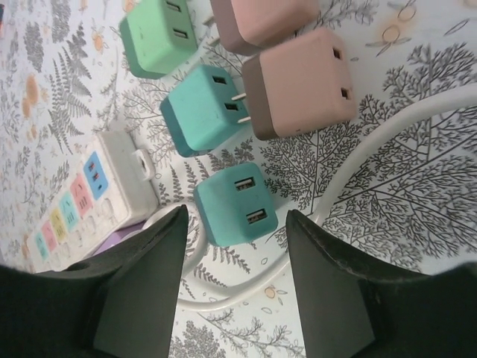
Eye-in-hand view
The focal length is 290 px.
Q1. If the teal cube-shaped plug near (234, 203) drifted to the left in the image and the white power strip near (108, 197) didn't move, would the two get closer horizontally?
Options: no | yes
A1. yes

Q2. In a horizontally flipped copy of this photo, which side would the teal USB plug near (203, 115) be on compared with the white power strip, right or left?
Options: left | right
A2. left

Q3. Which has less clearance from the photo's bottom edge, the teal USB plug near (203, 115) or the white power strip?
Options: the teal USB plug | the white power strip
A3. the white power strip

Q4. Considering only the white power strip and the teal cube-shaped plug near (234, 203), is the white power strip in the foreground or the background?
Options: the background | the foreground
A4. the background

Q5. If a horizontal line swept down the image from its top edge, which would it touch first, the teal USB plug near (203, 115) or the white power strip?
Options: the teal USB plug | the white power strip
A5. the teal USB plug

